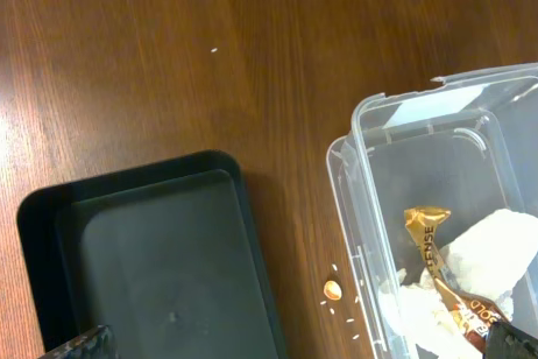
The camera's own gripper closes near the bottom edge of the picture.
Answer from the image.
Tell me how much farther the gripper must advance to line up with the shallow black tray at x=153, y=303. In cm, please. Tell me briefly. Close to 20.4 cm.
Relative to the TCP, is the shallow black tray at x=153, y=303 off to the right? No
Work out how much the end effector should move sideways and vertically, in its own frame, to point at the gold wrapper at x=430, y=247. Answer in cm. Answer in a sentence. It's 12.0 cm right and 11.9 cm down in the gripper's frame.
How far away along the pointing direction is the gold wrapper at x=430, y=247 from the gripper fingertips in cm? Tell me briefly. 24.1 cm from the fingertips.
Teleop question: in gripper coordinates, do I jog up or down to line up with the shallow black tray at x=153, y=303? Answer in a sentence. It's down.
